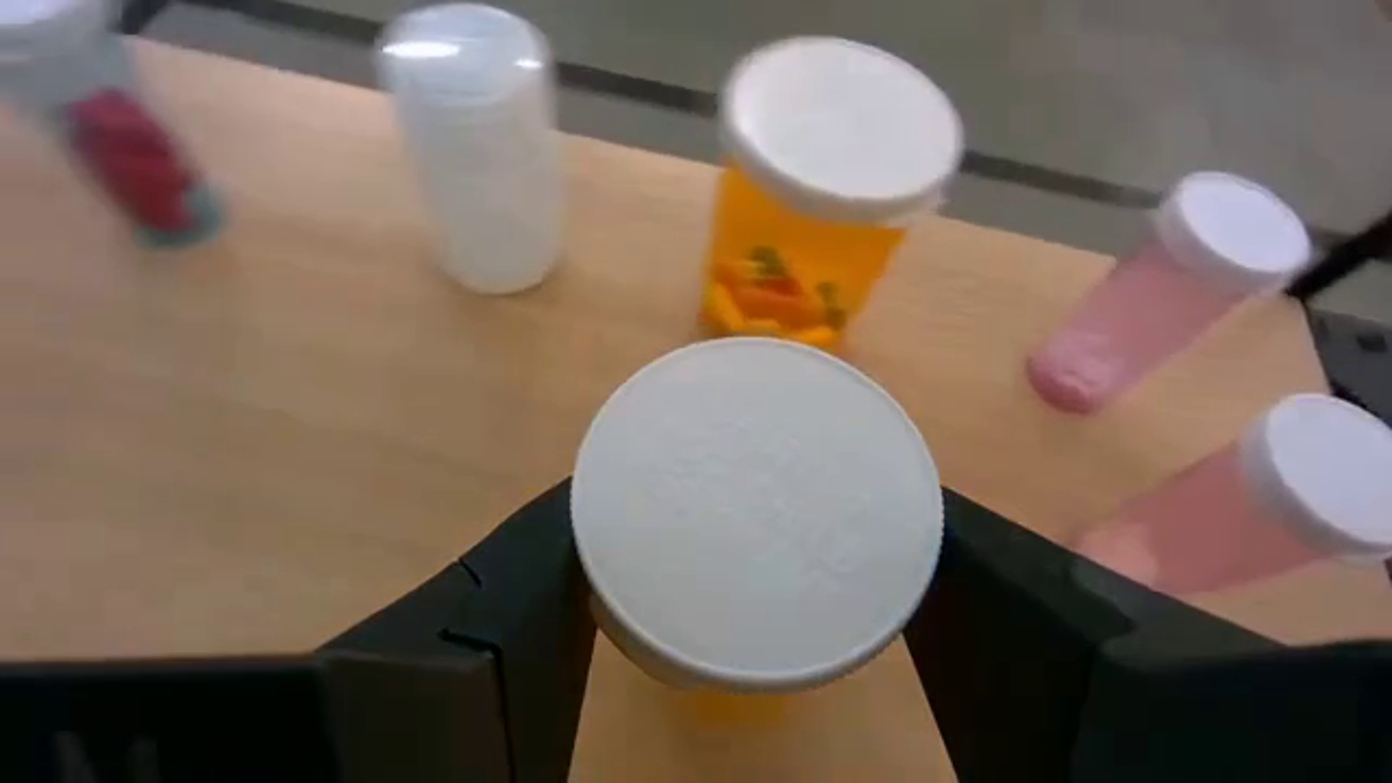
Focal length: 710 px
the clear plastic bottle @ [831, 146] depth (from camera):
0.127 m
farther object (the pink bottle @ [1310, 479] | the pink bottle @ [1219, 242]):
The pink bottle @ [1219, 242]
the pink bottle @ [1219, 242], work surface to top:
0.061 m
